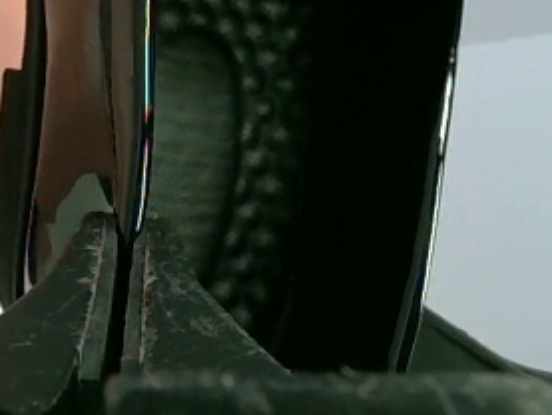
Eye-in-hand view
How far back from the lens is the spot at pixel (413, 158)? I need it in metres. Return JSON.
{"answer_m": 0.173}

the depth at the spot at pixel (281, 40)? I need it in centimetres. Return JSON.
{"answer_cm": 18.8}

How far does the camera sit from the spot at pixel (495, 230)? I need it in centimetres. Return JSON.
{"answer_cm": 76.8}

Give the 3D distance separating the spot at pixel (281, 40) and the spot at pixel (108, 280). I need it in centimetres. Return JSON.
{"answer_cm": 9.7}

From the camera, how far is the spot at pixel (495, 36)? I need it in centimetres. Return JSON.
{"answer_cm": 84.5}

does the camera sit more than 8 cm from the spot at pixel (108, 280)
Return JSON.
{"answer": true}

